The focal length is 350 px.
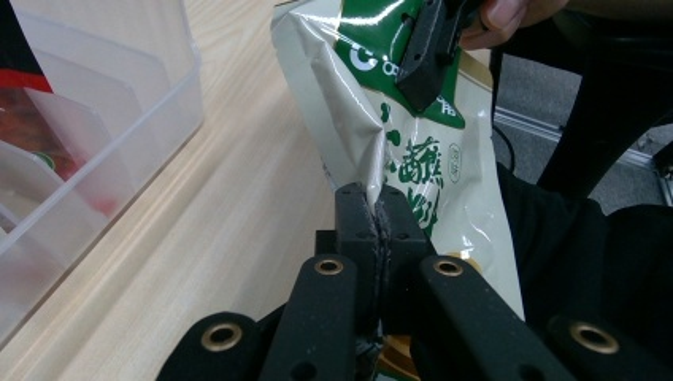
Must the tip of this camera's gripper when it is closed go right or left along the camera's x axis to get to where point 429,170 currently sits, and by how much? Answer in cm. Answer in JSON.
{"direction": "right", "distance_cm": 2.8}

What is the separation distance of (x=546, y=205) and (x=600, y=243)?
53 millimetres

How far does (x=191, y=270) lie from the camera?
0.613 feet

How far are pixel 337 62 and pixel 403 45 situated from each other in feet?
0.12

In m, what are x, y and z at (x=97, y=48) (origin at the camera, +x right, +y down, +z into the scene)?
(-0.139, -0.083, 0.198)

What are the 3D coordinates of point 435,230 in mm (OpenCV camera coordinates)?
(38, 16, 134)

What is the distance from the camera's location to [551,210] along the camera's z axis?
324 millimetres

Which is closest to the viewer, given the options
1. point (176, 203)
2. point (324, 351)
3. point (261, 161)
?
point (324, 351)

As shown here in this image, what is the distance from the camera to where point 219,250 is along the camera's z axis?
0.642 feet

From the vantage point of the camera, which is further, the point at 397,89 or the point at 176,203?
the point at 176,203

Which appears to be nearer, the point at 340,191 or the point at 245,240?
the point at 340,191

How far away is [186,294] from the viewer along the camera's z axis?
0.588 ft

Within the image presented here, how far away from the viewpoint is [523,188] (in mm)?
348

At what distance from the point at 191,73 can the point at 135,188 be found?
75 mm

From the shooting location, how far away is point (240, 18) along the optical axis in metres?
0.34

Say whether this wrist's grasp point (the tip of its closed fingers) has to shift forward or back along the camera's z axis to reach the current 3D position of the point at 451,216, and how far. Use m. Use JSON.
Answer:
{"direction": "forward", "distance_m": 0.029}

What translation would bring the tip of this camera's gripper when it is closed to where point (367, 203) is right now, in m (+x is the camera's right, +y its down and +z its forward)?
(0.000, -0.004, -0.011)

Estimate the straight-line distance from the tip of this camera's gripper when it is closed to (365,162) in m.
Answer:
0.02

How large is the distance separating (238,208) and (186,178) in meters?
0.04

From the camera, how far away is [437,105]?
15.2 centimetres

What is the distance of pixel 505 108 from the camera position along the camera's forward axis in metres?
1.40

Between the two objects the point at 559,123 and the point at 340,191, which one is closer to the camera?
the point at 340,191

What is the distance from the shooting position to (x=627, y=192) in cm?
121.4

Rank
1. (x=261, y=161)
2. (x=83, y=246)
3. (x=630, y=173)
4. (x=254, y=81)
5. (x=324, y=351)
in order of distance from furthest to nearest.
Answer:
(x=630, y=173) > (x=254, y=81) > (x=261, y=161) > (x=83, y=246) > (x=324, y=351)

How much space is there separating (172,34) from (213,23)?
5.50 inches

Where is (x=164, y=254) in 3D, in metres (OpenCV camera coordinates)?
(-0.096, 0.035, 0.190)

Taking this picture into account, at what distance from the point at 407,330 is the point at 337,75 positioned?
0.08 metres
